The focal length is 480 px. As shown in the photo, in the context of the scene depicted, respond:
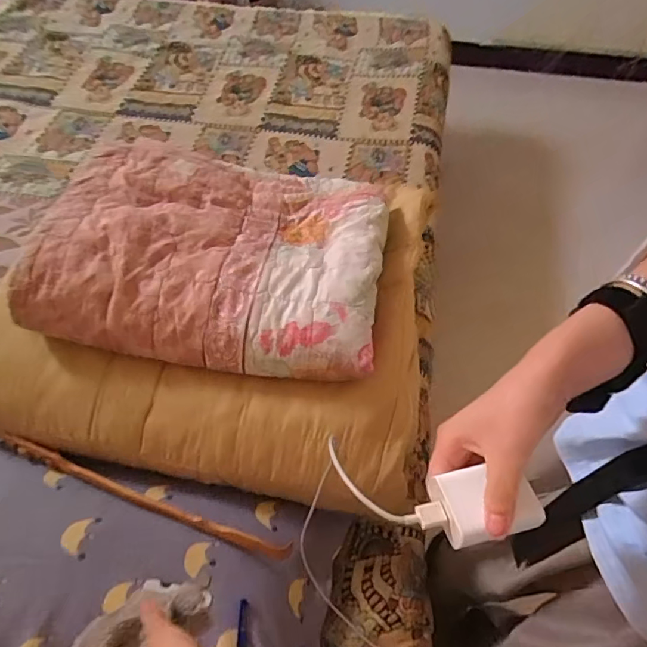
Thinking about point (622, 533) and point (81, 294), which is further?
point (81, 294)

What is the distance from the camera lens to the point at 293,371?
0.653 meters

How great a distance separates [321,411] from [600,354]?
397 millimetres

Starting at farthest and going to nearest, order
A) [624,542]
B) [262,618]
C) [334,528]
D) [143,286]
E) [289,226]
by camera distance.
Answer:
1. [289,226]
2. [334,528]
3. [143,286]
4. [262,618]
5. [624,542]

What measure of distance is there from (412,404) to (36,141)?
132.3 cm

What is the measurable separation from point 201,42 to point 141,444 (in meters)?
1.604

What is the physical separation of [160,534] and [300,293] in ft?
1.333

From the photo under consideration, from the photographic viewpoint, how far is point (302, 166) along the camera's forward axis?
135.7cm

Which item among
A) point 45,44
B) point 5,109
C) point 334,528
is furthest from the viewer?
point 45,44

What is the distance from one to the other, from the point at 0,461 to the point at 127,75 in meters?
1.381

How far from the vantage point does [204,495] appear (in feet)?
2.281

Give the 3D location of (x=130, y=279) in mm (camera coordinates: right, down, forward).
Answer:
(-269, -60, 651)

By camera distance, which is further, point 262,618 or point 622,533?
point 262,618

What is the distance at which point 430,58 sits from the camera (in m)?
1.692

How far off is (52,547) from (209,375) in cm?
31.5

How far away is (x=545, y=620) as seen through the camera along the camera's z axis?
0.584 meters

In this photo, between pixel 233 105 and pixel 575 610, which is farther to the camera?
pixel 233 105

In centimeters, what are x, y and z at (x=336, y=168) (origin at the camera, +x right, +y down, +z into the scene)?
(3.1, -42.2, 135.1)

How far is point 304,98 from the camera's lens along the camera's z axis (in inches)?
61.19

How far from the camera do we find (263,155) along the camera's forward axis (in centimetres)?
137.9

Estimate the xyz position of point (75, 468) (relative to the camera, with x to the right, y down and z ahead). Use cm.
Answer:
(-36.8, 21.5, 67.1)

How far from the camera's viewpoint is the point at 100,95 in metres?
1.502

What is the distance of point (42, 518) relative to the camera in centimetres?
62.9
